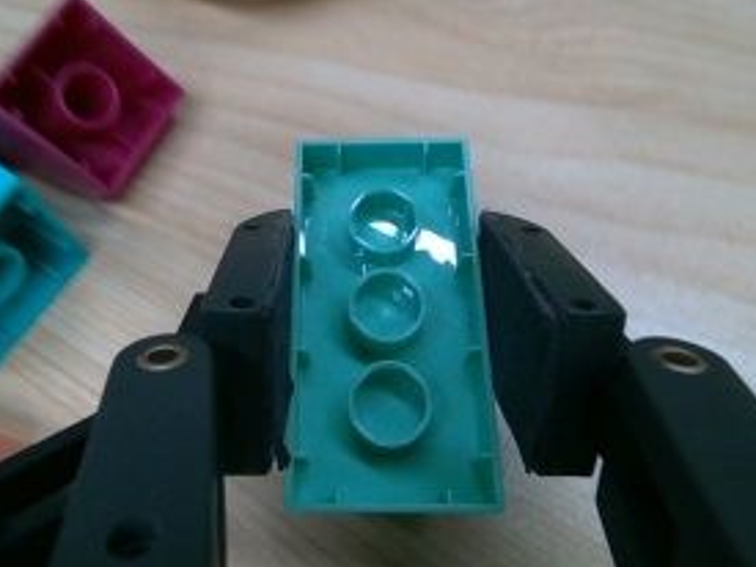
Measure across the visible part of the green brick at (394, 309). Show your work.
Actual span ≈ 6.0 cm
Opposite edges: (394, 141), (394, 510)
Span in the image = 510 - 141 = 369 px
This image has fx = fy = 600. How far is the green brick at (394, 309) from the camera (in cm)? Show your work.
Distance = focal length * actual span / span in the image = 600 * 6.0 / 369 = 9.8 cm
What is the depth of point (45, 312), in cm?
12.6
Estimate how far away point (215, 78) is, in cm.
15.3
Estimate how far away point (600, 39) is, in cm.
15.4
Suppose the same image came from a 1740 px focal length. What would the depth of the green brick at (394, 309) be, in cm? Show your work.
Distance = focal length * actual span / span in the image = 1740 * 6.0 / 369 = 28.3 cm
